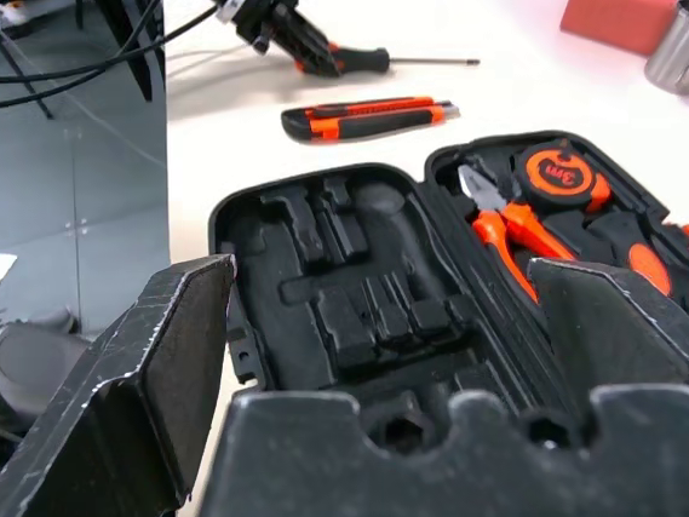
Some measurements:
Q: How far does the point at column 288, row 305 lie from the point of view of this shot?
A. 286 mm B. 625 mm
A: A
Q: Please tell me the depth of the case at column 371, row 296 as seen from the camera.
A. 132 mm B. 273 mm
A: B
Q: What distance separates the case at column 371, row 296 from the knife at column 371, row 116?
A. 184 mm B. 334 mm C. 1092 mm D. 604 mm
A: A
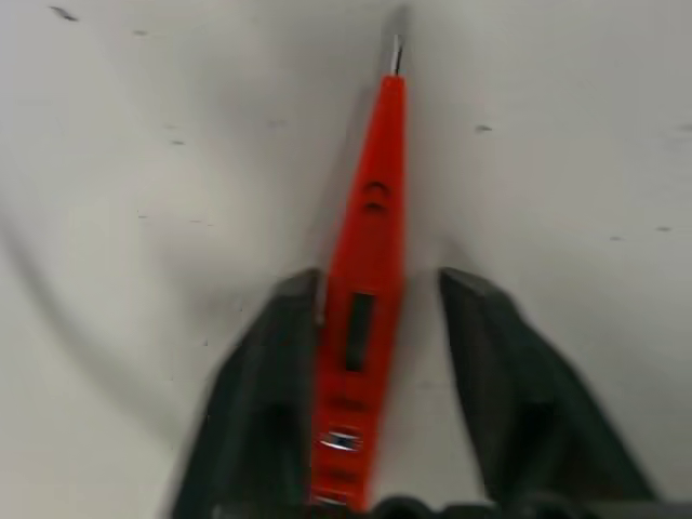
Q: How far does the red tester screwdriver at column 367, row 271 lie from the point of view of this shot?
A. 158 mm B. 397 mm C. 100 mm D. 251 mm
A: C
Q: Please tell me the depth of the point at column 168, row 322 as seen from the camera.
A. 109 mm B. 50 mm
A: A
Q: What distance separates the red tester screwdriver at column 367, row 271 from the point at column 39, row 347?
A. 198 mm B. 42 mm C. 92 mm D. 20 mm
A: C
